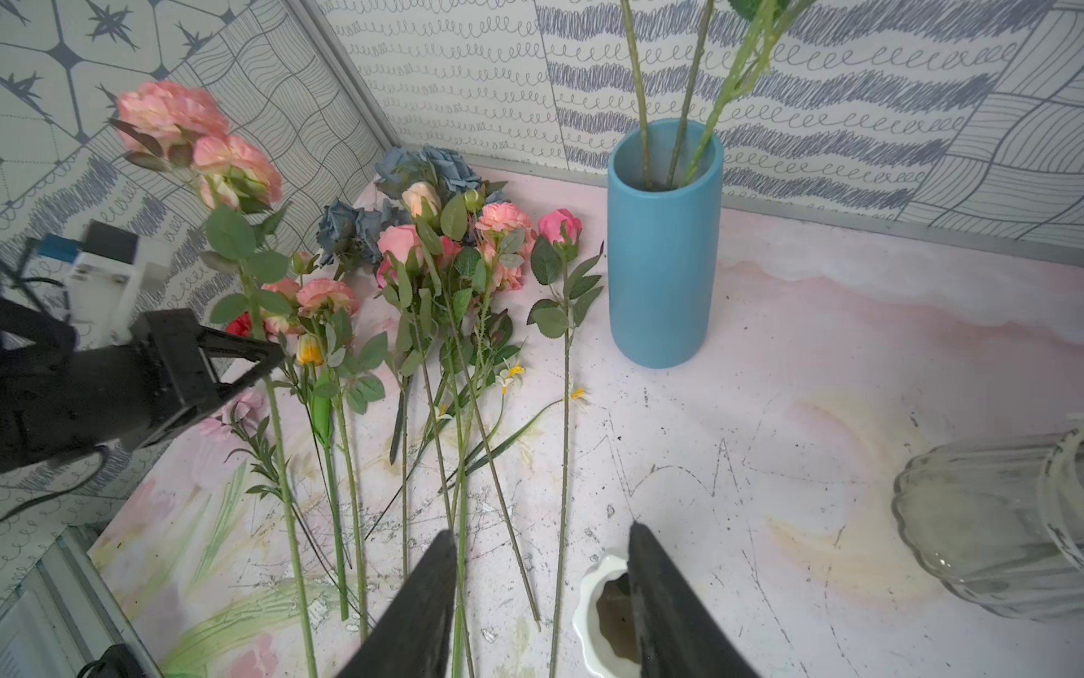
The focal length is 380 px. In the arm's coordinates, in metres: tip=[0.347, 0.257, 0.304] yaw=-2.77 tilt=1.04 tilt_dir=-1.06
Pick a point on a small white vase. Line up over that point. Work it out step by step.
Small white vase: pixel (611, 561)
Going straight down, the gripper lands at: (591, 568)
Error right in the picture ~ 0.011 m
Error up in the picture ~ 0.002 m
Picture right, in the arm's axes = (cos(yaw), sin(yaw)) = (cos(-2.77), sin(-2.77)) = (-0.932, -0.363)
Picture up, in the arm's axes = (-sin(yaw), cos(yaw)) = (0.363, -0.932)
Move = error right * picture right + error up * picture up = 0.011 * (-0.932, -0.363) + 0.002 * (0.363, -0.932) = (-0.010, -0.006) m
Goal = tip + move = (0.347, 0.257) + (-0.010, -0.006) = (0.337, 0.251) m
Length of the move = sqrt((-0.010)**2 + (-0.006)**2) = 0.012 m
Lined up before the move (within 0.02 m)? 0.012 < 0.02, so yes
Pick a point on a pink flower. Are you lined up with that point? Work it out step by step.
Pink flower: pixel (559, 217)
Going straight down, the gripper lands at: (591, 568)
Error right in the picture ~ -0.029 m
Error up in the picture ~ 0.353 m
Picture right, in the arm's axes = (cos(yaw), sin(yaw)) = (cos(-2.77), sin(-2.77)) = (-0.932, -0.363)
Picture up, in the arm's axes = (-sin(yaw), cos(yaw)) = (0.363, -0.932)
Move = error right * picture right + error up * picture up = -0.029 * (-0.932, -0.363) + 0.353 * (0.363, -0.932) = (0.155, -0.318) m
Goal = tip + move = (0.347, 0.257) + (0.155, -0.318) = (0.502, -0.061) m
Length of the move = sqrt(0.155**2 + (-0.318)**2) = 0.354 m
Lined up (within 0.02 m)? 0.354 >= 0.02, so no
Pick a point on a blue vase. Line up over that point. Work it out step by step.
Blue vase: pixel (664, 224)
Going straight down, the gripper lands at: (591, 568)
Error right in the picture ~ 0.062 m
Error up in the picture ~ 0.175 m
Picture right, in the arm's axes = (cos(yaw), sin(yaw)) = (cos(-2.77), sin(-2.77)) = (-0.932, -0.363)
Picture up, in the arm's axes = (-sin(yaw), cos(yaw)) = (0.363, -0.932)
Move = error right * picture right + error up * picture up = 0.062 * (-0.932, -0.363) + 0.175 * (0.363, -0.932) = (0.006, -0.186) m
Goal = tip + move = (0.347, 0.257) + (0.006, -0.186) = (0.353, 0.071) m
Length of the move = sqrt(0.006**2 + (-0.186)**2) = 0.186 m
Lined up before the move (within 0.02 m)? 0.186 >= 0.02, so no
